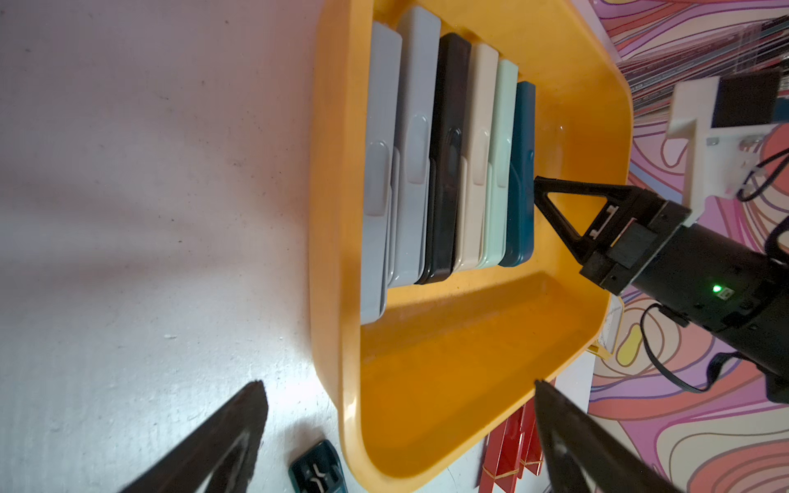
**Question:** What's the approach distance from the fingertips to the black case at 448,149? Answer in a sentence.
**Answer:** It's 11.0 cm.

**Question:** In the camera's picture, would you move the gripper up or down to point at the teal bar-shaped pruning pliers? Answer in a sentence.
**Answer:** Go up to aim at the teal bar-shaped pruning pliers.

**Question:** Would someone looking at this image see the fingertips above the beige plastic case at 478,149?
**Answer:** No.

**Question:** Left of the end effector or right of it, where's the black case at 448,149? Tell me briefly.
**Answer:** Looks like right.

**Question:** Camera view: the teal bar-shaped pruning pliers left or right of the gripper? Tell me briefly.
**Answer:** Right for the teal bar-shaped pruning pliers.

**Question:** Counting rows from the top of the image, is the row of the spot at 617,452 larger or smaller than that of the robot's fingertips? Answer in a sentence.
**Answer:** The row number is larger for the spot at 617,452.

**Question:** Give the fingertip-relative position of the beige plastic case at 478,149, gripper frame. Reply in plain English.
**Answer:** Should be 5.6 cm to the right, 5.6 cm up and 12.8 cm forward.

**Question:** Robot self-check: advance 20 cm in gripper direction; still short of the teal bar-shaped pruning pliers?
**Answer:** No

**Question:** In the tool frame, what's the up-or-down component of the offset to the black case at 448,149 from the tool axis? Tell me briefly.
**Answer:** Estimate: 5.9 cm up.

